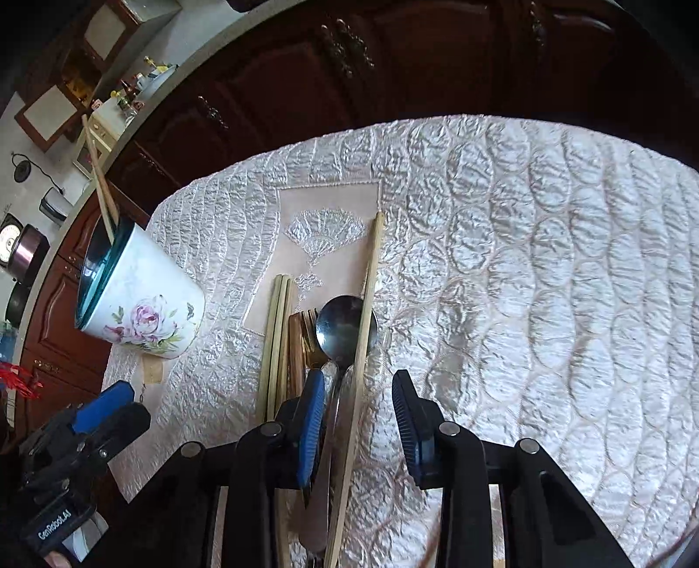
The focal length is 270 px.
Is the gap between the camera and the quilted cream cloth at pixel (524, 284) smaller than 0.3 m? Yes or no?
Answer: Yes
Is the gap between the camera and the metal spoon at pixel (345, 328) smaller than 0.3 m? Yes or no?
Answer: Yes
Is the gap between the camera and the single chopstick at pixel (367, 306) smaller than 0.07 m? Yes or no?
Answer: No
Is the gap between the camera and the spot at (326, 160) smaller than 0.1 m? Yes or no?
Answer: No
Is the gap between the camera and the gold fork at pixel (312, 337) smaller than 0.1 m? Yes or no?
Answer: No
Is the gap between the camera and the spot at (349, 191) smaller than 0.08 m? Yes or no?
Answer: No
